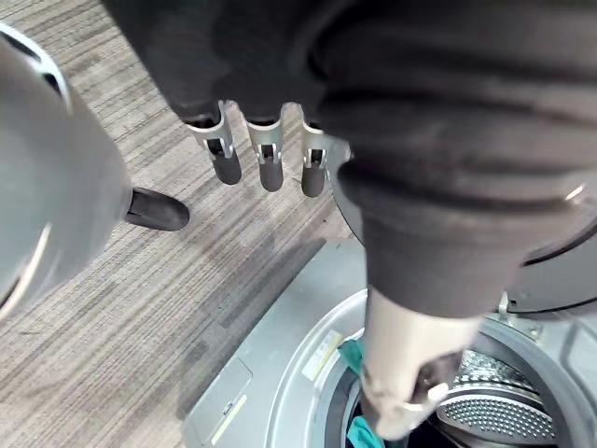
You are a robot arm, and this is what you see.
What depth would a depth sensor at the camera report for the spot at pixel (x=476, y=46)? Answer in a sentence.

The distance from the camera to the spot at pixel (x=476, y=46) is 3.1 cm.

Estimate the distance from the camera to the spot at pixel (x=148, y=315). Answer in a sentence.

The camera is separated from the spot at pixel (x=148, y=315) by 52.6 cm.

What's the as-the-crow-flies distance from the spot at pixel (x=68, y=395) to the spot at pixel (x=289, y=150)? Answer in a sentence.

As the crow flies, the spot at pixel (x=68, y=395) to the spot at pixel (x=289, y=150) is 62.5 cm.

